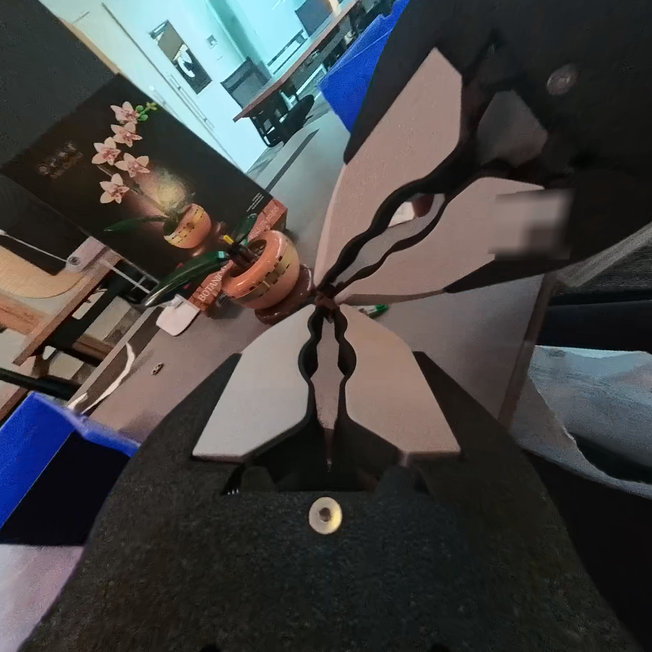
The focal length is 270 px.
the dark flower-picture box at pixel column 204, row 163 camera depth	14.4 in.
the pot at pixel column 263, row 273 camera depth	9.2 in.
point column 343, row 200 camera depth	4.3 in.
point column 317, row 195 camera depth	17.9 in.
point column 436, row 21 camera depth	3.0 in.
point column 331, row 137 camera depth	24.1 in.
